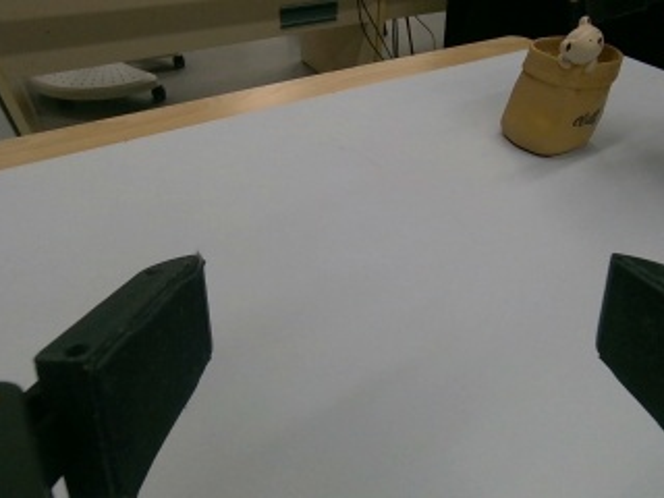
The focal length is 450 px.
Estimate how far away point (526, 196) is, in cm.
33.8
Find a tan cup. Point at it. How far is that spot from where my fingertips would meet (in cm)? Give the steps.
Where the fingertips would meet: pixel (396, 278), depth ≈ 11.4 cm
Tan cup: pixel (552, 111), depth ≈ 35.7 cm
Ahead = object depth − fingertip depth = 35.7 − 11.4 = 24.3 cm
Right of the fingertips ≈ 14.6 cm
Down from the fingertips ≈ -11.7 cm
Distance = √(ahead² + right² + down²) = √(24.3² + 14.6² + (-11.7)²) = 30.7 cm
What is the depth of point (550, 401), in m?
0.21
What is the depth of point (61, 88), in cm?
161.3
